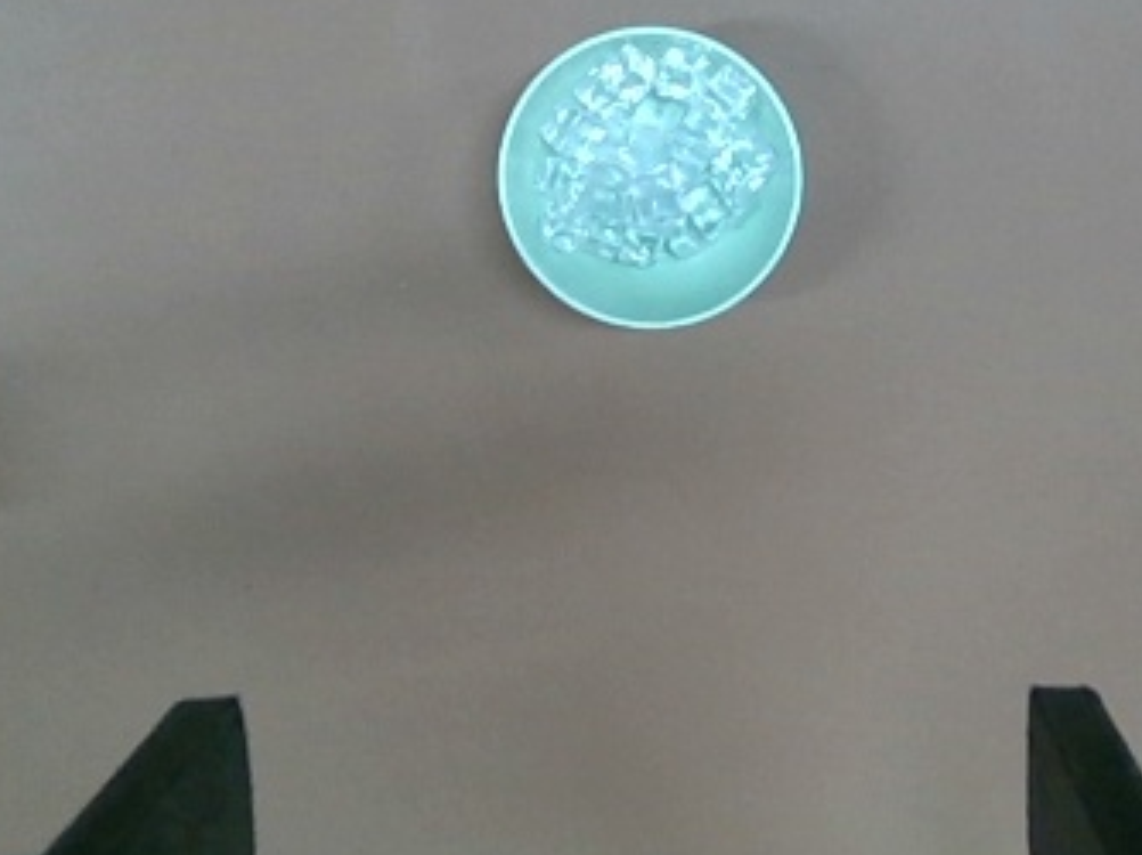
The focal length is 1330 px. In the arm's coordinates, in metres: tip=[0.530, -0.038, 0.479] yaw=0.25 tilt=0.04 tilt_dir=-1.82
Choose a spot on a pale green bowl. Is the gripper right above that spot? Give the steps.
Pale green bowl: at (685, 288)
Spot straight below the gripper: (713, 212)
Offset right in the picture ≈ -0.013 m
Offset up in the picture ≈ -0.034 m
Picture right, in the arm's axes = (cos(yaw), sin(yaw)) = (cos(0.25), sin(0.25)) = (0.969, 0.247)
Picture up, in the arm's axes = (-sin(yaw), cos(yaw)) = (-0.247, 0.969)
Move = offset right * picture right + offset up * picture up = -0.013 * (0.969, 0.247) + (-0.034) * (-0.247, 0.969) = (-0.004, -0.036) m
Goal = tip + move = (0.530, -0.038) + (-0.004, -0.036) = (0.526, -0.074) m
Length of the move = sqrt((-0.004)^2 + (-0.036)^2) = 0.036 m
Lined up (within 0.02 m)? 0.036 >= 0.02, so no
